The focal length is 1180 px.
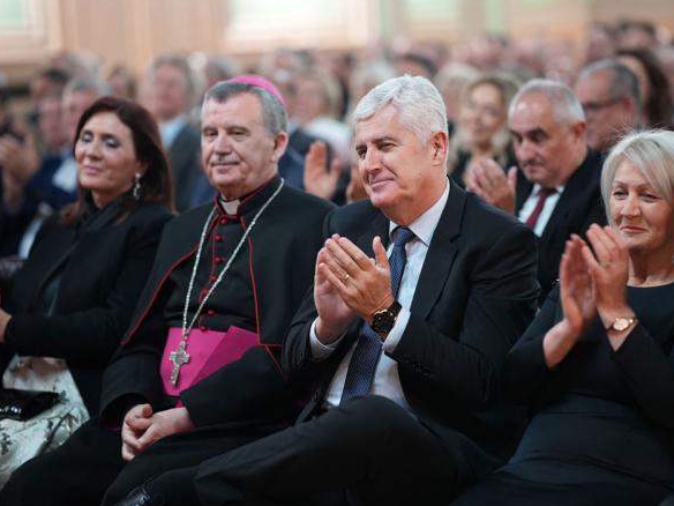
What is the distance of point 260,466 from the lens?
2476 millimetres

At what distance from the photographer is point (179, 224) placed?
11.2 ft

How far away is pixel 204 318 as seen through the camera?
3.24m

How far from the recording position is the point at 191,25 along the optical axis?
38.2ft

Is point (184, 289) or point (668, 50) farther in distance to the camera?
point (668, 50)

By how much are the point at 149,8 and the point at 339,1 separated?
2362 mm

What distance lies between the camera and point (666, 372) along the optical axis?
2.30 m

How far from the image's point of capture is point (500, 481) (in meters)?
2.48

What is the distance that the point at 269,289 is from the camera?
3.15 m

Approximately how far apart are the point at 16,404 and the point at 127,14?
8.38 meters

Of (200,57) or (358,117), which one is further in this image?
(200,57)

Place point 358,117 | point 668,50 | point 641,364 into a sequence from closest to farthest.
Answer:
point 641,364 → point 358,117 → point 668,50

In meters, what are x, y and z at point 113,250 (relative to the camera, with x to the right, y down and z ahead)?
(-0.66, -0.01, 3.52)

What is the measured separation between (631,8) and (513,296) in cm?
1064

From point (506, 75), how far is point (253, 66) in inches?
286

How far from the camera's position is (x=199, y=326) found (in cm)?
324

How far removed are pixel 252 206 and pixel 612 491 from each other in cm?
137

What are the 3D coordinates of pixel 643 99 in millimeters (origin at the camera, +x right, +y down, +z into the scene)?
(1298, -648, 4960)

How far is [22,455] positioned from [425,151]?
1.41 m

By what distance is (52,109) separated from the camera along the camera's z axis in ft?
20.4

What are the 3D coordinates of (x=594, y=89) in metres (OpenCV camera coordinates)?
(0.96, -0.61, 4.37)

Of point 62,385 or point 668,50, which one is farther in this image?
point 668,50

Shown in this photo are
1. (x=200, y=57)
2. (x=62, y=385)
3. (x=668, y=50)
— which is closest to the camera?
(x=62, y=385)
